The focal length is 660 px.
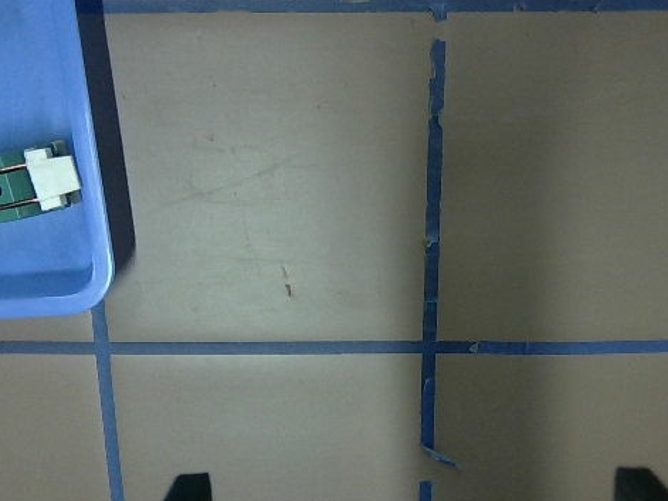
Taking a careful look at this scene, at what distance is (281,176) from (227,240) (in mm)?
60

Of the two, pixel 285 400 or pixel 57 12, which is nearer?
pixel 57 12

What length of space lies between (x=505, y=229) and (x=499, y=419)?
0.487 ft

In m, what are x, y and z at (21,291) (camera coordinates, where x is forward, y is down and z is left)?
(0.462, 0.028, 0.215)

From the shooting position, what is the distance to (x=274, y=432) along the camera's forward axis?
0.506m

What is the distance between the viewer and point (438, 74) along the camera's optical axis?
1.423 ft

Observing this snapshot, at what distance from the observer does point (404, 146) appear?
44.7 centimetres

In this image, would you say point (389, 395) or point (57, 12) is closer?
point (57, 12)

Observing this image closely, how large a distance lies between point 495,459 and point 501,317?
0.117 meters

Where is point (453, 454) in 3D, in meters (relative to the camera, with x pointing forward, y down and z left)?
(0.506, 0.158, -0.092)

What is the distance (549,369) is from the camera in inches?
19.10

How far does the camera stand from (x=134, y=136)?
0.452 meters

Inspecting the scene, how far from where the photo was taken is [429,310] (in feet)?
1.563

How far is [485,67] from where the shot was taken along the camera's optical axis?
0.431m

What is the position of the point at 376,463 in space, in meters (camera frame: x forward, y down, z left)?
(0.510, 0.165, -0.033)

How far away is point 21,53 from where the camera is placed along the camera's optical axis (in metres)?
0.439

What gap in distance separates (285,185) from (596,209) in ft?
0.712

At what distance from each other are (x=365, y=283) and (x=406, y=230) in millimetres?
48

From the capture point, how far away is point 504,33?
0.425 m

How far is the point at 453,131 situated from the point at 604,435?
0.262m

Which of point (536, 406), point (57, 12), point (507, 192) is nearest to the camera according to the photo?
point (57, 12)

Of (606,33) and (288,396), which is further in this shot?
(288,396)

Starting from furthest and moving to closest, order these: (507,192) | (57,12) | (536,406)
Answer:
(536,406) > (507,192) > (57,12)
